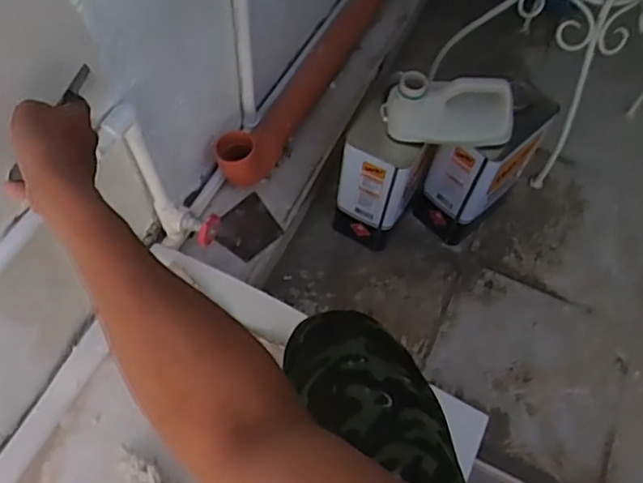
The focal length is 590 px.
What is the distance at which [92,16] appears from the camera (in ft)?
1.90

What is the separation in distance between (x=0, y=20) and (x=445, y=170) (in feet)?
2.15

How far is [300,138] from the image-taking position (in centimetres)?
106.2

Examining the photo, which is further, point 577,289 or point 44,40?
point 577,289

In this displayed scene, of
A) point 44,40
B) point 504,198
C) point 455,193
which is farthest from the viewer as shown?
point 504,198

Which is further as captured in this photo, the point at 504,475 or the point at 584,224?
the point at 584,224

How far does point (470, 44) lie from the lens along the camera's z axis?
4.502 feet

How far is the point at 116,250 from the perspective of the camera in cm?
43.6

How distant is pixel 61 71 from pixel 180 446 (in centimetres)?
38.2

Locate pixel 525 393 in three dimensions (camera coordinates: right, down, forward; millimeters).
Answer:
(315, 235, 917)

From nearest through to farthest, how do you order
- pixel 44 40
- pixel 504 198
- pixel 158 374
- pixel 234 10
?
pixel 158 374, pixel 44 40, pixel 234 10, pixel 504 198

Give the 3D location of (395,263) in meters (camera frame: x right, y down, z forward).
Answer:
(0.128, 0.039, 1.028)

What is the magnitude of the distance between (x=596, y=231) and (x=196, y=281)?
2.405 ft

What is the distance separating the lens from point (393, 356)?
658 mm

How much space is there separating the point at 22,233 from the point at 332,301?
20.36 inches

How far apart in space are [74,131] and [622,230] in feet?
3.16

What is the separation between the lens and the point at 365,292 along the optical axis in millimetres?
998

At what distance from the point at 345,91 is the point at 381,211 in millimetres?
299

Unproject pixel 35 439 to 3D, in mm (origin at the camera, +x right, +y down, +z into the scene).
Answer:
(-367, 254, 761)

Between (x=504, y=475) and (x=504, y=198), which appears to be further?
(x=504, y=198)

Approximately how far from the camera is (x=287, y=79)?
3.640ft

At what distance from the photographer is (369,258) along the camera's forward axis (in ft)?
3.38

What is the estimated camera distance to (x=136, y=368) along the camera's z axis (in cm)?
41.2
